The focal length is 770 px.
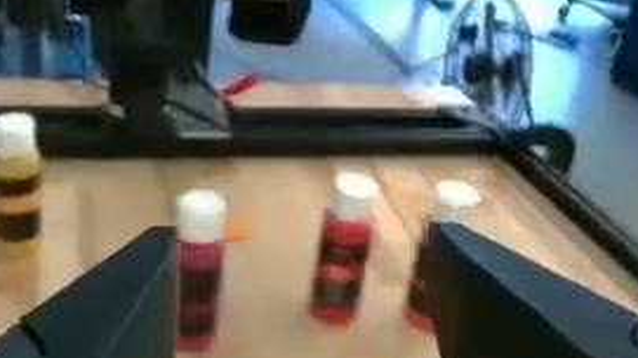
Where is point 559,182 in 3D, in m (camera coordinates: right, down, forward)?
(0.218, 0.002, 0.725)

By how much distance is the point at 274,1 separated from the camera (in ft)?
1.24

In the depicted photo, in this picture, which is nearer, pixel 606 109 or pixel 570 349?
pixel 570 349

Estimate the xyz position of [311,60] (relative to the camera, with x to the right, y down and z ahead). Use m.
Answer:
(-0.039, -0.531, 3.374)

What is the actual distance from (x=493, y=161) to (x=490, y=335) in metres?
0.71

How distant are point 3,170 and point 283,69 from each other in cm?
275.0

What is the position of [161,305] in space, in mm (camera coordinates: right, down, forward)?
(-18, 14, 88)

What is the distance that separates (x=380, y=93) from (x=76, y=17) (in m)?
0.53

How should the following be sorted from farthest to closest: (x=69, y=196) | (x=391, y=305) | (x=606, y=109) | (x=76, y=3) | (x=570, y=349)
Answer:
(x=606, y=109) → (x=69, y=196) → (x=391, y=305) → (x=76, y=3) → (x=570, y=349)

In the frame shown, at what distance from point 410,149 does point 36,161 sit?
1.257 feet

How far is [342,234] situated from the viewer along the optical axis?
48.7cm

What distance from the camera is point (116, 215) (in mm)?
593

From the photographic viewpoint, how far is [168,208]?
2.009 feet

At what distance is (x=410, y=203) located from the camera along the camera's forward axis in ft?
2.24

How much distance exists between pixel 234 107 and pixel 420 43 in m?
3.18

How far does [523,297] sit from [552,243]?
596mm

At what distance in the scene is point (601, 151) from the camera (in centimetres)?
297.1

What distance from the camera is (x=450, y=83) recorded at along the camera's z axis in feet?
8.38

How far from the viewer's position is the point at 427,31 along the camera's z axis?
4003 millimetres

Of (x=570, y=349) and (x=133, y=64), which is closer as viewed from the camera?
(x=570, y=349)

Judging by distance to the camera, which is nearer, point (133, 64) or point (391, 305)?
point (391, 305)

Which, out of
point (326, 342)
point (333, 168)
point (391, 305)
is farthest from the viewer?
point (333, 168)

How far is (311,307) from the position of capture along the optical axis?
52.3 centimetres
